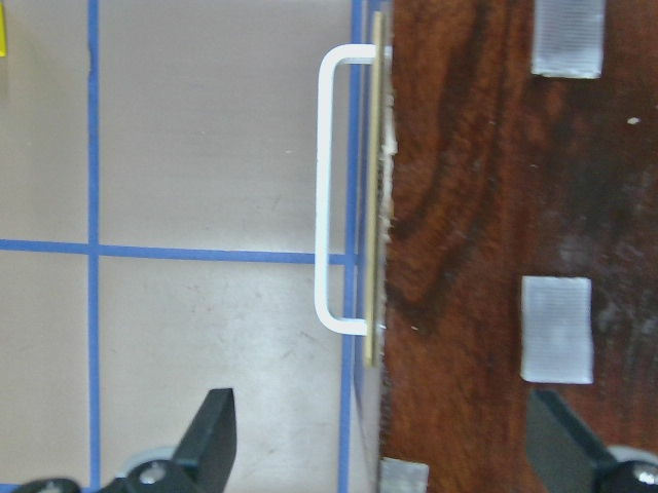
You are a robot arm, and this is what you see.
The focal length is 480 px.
1. Looking at this photo, what's the depth of the spot at <17, 221>?
Approx. 0.446 m
2. Work out how far the spot at <402, 417> is from the camera's viewpoint.
Approx. 0.240 m
3. How far is the spot at <402, 417> from the spot at <118, 253>?
Approx. 0.325 m
